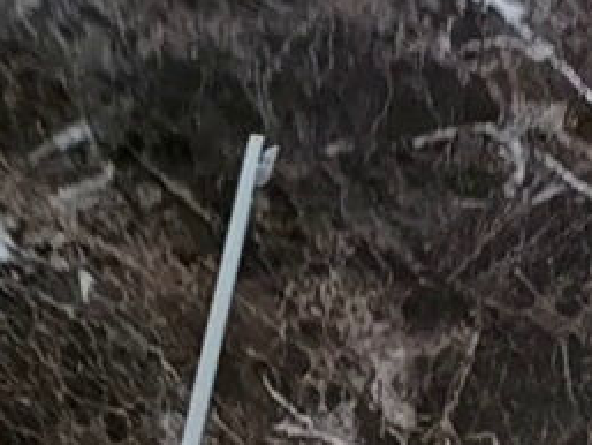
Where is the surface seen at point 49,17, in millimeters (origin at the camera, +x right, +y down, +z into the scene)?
(-83, -69, 251)

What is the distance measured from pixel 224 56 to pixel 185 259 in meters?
0.073

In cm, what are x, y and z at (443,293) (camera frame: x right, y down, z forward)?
(5.7, 2.8, 30.3)

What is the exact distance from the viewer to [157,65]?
0.265 meters

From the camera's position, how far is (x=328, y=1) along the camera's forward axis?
295 mm

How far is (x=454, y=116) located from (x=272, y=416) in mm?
137

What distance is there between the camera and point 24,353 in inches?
9.37

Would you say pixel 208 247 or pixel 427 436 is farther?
pixel 427 436

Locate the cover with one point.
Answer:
(217, 333)

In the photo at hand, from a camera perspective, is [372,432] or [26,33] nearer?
[26,33]

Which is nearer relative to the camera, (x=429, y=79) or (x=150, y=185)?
(x=150, y=185)

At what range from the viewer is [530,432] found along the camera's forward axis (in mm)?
315

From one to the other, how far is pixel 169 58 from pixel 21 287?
9.3cm

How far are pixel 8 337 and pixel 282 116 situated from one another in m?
0.122

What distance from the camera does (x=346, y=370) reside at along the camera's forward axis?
283 mm

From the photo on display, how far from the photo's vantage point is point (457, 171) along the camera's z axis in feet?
1.018

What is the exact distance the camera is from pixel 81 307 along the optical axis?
9.73 inches

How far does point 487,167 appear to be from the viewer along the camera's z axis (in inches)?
12.49
